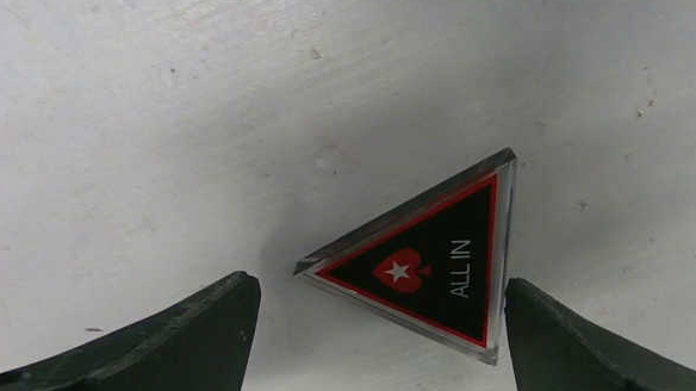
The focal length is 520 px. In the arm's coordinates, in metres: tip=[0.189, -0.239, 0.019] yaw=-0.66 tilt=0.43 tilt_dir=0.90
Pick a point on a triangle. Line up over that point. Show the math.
Triangle: at (415, 264)
Where the gripper would land: (379, 281)
Gap right in the picture ≈ 0.011 m
Gap up in the picture ≈ 0.006 m
Picture right, in the arm's axes = (cos(yaw), sin(yaw)) = (cos(-0.66), sin(-0.66)) = (0.790, -0.613)
Picture up, in the arm's axes = (-sin(yaw), cos(yaw)) = (0.613, 0.790)
Move = gap right · picture right + gap up · picture up = 0.011 · (0.790, -0.613) + 0.006 · (0.613, 0.790) = (0.012, -0.002) m
New position = tip + move = (0.189, -0.239) + (0.012, -0.002) = (0.201, -0.241) m
Length of the move = √(0.012² + (-0.002)²) = 0.012 m
Lined up before moving (within 0.02 m)? 0.012 < 0.02, so yes
